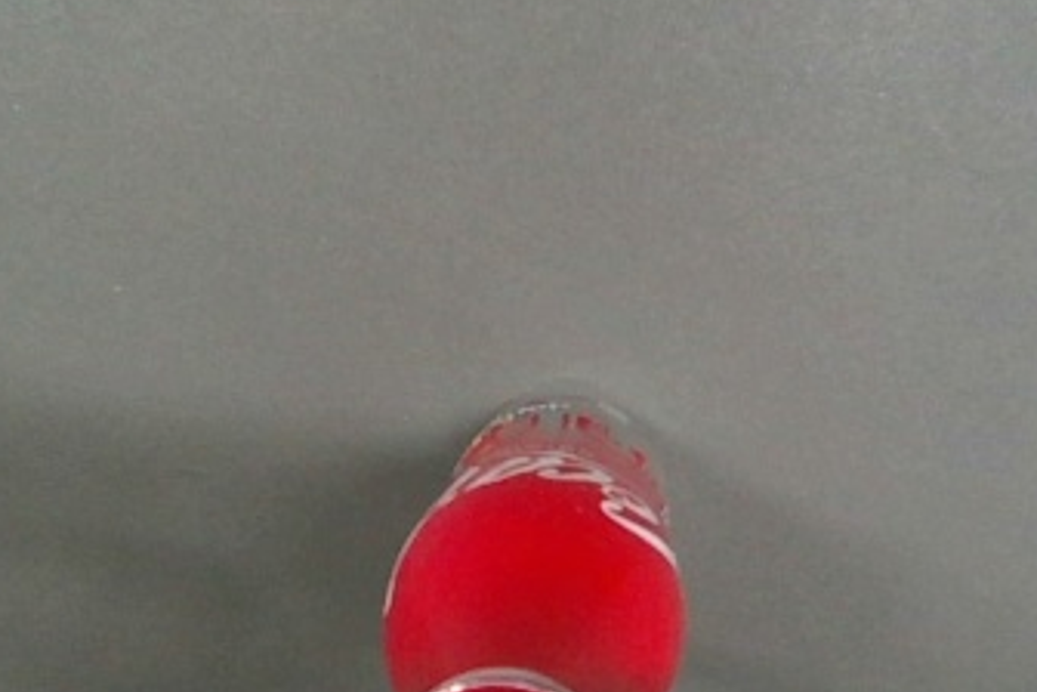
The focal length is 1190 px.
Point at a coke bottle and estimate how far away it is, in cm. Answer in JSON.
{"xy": [535, 588], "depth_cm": 17.0}
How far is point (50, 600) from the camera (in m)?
0.320
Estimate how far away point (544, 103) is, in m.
0.300
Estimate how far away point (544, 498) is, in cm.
19.4
